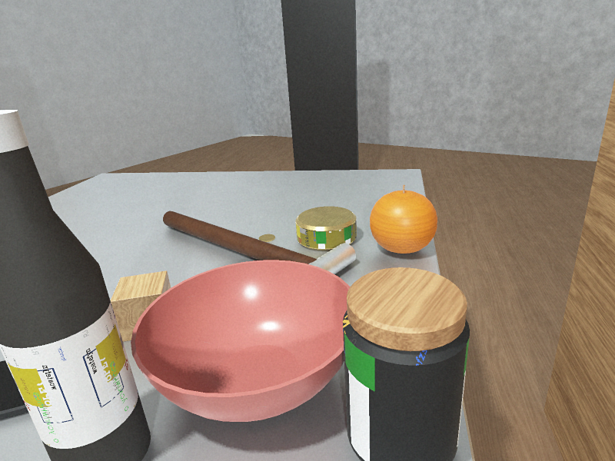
The distance from the camera to the bowl @ (244,339) comes out to 15.2 inches.
The distance from pixel (381,211) to pixel (335,421) is 10.7 inches.
From the viewpoint of this photo, the can @ (326,227) is 21.4 inches away.
From the viewpoint of this photo, the hammer @ (257,247) is 20.9 inches away.
Going straight from the hammer @ (257,247) to the bowl @ (244,339) covers 6.5 inches.
The distance from the camera to pixel (284,288) is 15.8 inches.
Measured from the camera, the closer of the jar @ (404,365) and pixel (381,211) is the jar @ (404,365).
